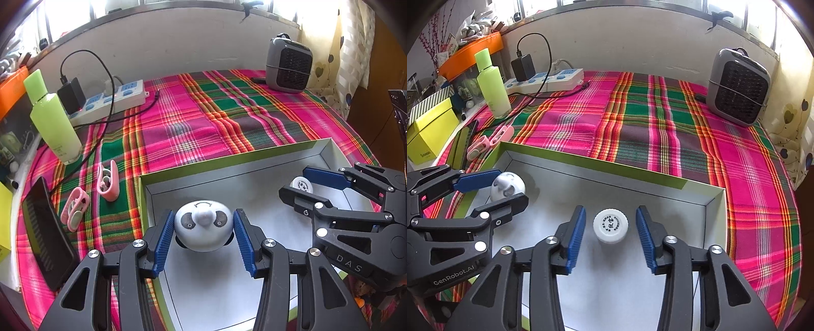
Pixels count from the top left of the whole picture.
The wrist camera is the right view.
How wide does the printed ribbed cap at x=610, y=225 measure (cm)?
roughly 2.6 cm
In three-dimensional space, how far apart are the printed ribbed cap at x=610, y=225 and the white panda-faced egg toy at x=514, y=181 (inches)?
approx 3.8 in
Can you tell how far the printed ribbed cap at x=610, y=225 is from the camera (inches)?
4.4 in or so.
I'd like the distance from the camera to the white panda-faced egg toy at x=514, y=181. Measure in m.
Roughly 0.128 m.
